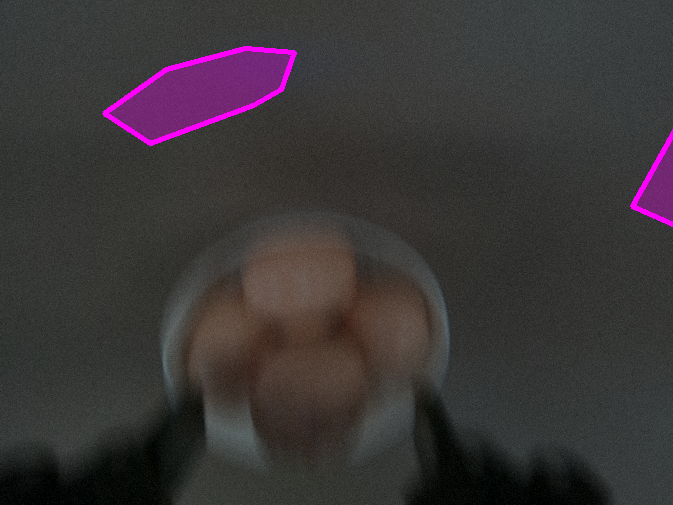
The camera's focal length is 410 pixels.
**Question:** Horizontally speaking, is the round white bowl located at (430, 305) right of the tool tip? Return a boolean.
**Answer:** true

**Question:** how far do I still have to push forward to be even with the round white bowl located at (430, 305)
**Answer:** 21 mm

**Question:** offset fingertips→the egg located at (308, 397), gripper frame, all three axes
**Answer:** left by 0 mm, up by 11 mm, back by 17 mm

